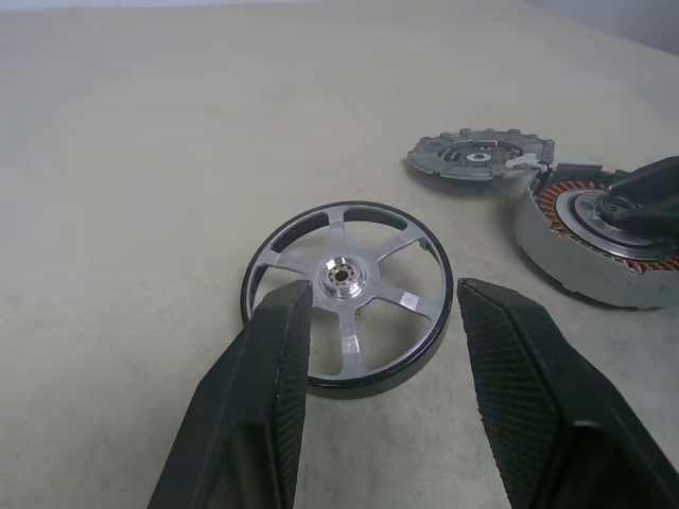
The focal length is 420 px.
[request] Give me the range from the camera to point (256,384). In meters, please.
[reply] approximately 0.063 m
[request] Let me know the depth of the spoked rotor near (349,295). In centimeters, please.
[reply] approximately 15.5 cm
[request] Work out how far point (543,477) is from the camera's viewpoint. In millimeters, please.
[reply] approximately 64 mm
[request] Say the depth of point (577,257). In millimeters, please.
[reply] approximately 185 mm
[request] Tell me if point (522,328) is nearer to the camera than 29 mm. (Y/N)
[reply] N
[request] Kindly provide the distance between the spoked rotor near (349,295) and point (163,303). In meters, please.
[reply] approximately 0.082 m
